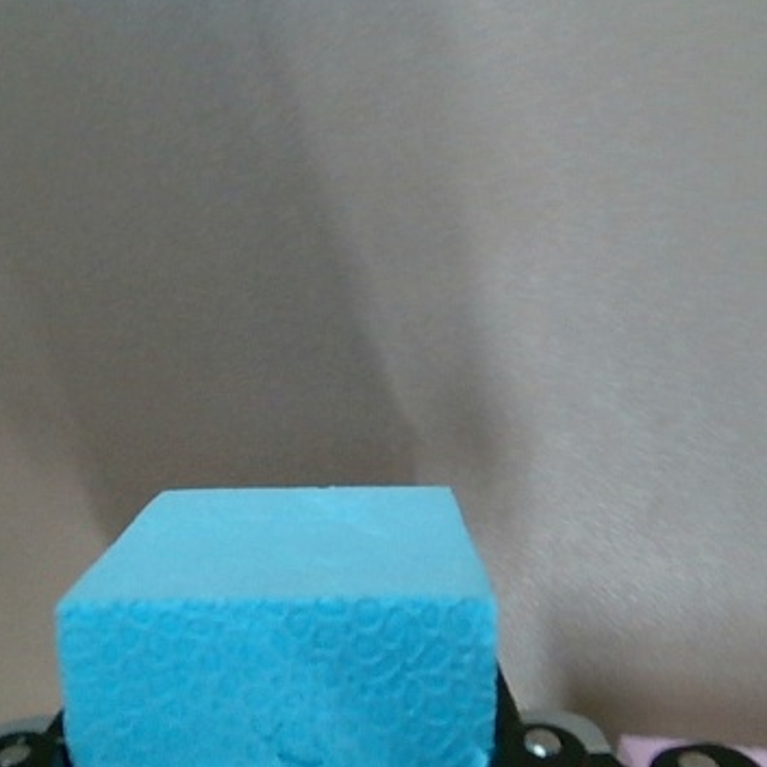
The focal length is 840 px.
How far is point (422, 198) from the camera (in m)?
0.185
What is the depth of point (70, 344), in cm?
19.3
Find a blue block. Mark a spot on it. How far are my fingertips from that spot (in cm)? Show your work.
Where the fingertips would meet: pixel (301, 659), depth ≈ 16.4 cm
Blue block: pixel (277, 655), depth ≈ 11.3 cm
Ahead = object depth - fingertip depth = 11.3 - 16.4 = -5.1 cm
Right of the fingertips ≈ 0.0 cm
Down from the fingertips ≈ -1.9 cm
Distance = √(ahead² + right² + down²) = √((-5.1)² + 0.0² + (-1.9)²) = 5.4 cm
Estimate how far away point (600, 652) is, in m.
0.193
